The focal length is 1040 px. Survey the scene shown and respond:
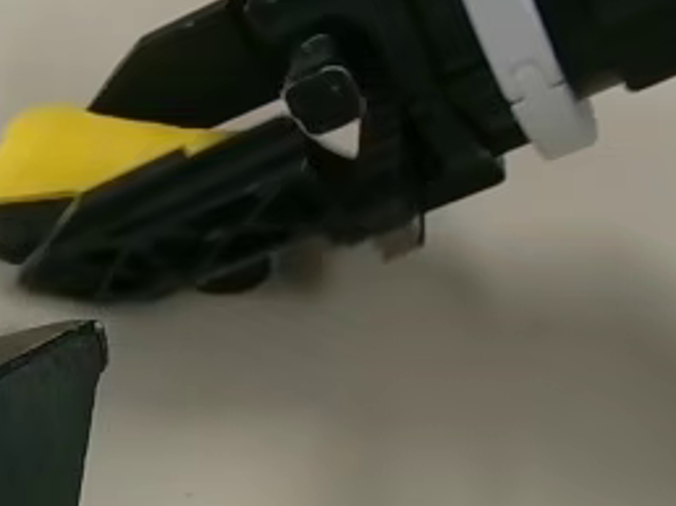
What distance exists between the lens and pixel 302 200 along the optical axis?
19.1cm

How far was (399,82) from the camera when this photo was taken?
0.19m

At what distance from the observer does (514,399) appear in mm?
212

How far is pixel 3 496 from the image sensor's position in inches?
2.98

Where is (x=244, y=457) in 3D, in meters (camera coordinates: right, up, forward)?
(-0.018, -0.040, 0.200)

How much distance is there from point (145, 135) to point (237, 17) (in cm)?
3.2

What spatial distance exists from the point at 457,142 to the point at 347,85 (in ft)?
0.08

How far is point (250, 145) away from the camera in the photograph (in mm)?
189

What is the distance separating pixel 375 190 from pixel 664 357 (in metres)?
0.08

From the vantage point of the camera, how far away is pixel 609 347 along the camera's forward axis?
22.4cm

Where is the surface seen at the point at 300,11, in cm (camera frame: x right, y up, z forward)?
(-0.7, 4.5, 19.3)

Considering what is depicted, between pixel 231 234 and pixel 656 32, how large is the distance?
0.09 meters

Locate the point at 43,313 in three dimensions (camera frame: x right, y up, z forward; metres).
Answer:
(-0.063, -0.013, 0.223)

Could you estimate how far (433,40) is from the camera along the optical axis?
0.19 m

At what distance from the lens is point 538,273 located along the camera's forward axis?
0.782 ft

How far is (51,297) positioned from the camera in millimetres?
226
